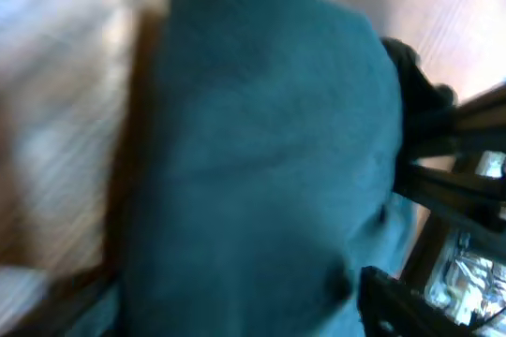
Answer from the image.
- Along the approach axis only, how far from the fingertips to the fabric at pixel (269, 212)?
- 7 mm
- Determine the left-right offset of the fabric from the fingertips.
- Right: 6 mm
